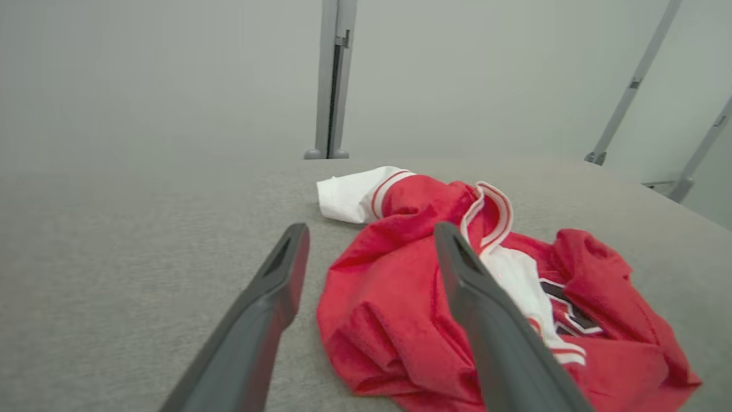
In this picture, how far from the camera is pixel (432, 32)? 70.1 cm
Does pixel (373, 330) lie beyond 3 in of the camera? Yes
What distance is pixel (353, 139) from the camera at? 78.6 cm
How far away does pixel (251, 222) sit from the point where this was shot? 27.6 cm
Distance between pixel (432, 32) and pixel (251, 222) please 63.9 cm
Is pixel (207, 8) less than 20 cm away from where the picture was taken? No
